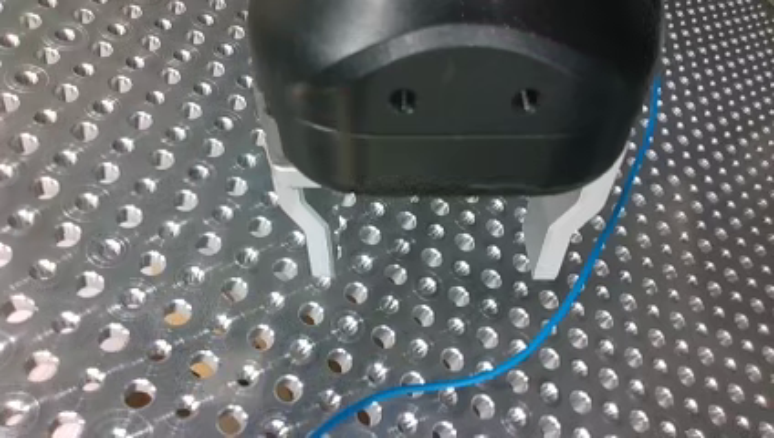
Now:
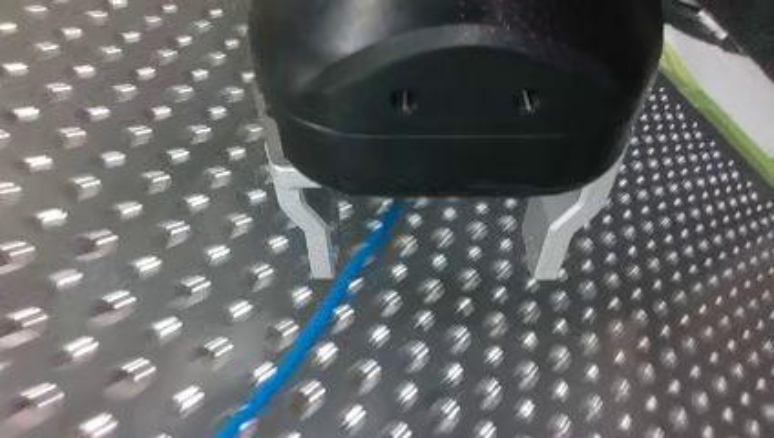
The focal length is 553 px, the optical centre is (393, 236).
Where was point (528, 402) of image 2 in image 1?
[693, 184]
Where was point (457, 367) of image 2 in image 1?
[654, 167]
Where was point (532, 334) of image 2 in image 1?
[687, 150]
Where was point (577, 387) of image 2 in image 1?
[716, 177]
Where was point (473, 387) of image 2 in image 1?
[665, 176]
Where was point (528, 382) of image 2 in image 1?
[691, 174]
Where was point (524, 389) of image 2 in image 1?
[690, 178]
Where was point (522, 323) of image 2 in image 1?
[680, 144]
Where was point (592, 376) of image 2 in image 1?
[723, 172]
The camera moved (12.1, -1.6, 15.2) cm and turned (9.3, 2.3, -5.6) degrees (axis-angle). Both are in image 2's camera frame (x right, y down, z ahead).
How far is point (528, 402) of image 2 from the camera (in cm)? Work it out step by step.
In image 1: (693, 184)
Lens distortion: small
With the camera's turn undone = (693, 184) rotated by (-9.3, -2.3, 5.6) degrees = (665, 302)
Disparity in x = 665 - 528 = 137 px
Pixels from centre = 665 - 393 = 272 px
Depth = (focal length * move right - pixels from centre * move ahead) / disparity = (553 * 12.1 - 272 * 15.2) / 137 = (6691.3 - 4134.4) / 137 = 2556.9 / 137 = 18.7 cm
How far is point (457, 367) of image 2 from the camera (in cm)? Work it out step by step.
In image 1: (654, 167)
Lens distortion: small
With the camera's turn undone = (654, 167) rotated by (-9.3, -2.3, 5.6) degrees = (628, 282)
Disparity in x = 628 - 457 = 171 px
Pixels from centre = 628 - 393 = 235 px
Depth = (focal length * move right - pixels from centre * move ahead) / disparity = (553 * 12.1 - 235 * 15.2) / 171 = (6691.3 - 3572) / 171 = 3119.3 / 171 = 18.2 cm
